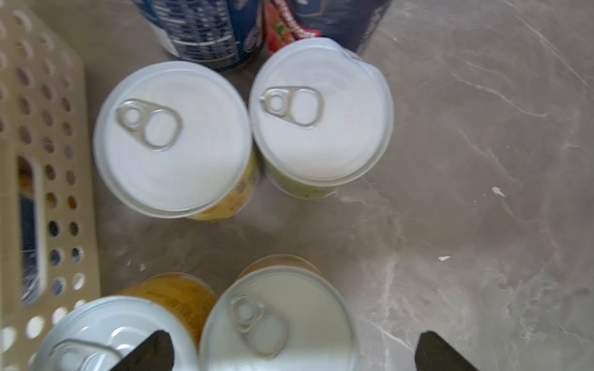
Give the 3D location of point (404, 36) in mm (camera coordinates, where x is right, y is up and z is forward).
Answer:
(89, 115, 222)

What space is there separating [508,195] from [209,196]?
0.229m

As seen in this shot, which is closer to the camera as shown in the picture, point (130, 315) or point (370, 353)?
point (130, 315)

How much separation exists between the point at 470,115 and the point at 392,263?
13.1 centimetres

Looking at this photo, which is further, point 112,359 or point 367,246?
point 367,246

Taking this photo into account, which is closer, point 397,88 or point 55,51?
point 55,51

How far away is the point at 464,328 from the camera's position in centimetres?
19.2

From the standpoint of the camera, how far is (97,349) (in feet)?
0.361

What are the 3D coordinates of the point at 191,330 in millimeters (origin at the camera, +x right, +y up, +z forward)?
(-51, -66, 120)

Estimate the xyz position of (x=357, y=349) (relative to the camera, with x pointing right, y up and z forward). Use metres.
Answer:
(0.030, -0.076, 0.124)

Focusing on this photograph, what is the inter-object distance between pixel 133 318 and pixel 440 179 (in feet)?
0.721

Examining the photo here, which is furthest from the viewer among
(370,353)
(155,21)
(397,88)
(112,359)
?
(397,88)

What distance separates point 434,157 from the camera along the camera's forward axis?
0.209m

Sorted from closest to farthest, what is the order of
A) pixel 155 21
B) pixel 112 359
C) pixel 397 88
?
pixel 112 359
pixel 155 21
pixel 397 88

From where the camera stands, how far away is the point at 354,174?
0.137 m

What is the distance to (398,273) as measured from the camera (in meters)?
0.193

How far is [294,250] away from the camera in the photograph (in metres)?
0.187

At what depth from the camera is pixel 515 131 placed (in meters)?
0.220

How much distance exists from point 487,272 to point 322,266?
5.09 inches

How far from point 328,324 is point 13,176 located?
0.154 metres

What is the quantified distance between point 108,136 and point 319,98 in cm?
10.9

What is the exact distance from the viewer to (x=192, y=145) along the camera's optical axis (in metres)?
0.130

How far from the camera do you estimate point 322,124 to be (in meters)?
0.139
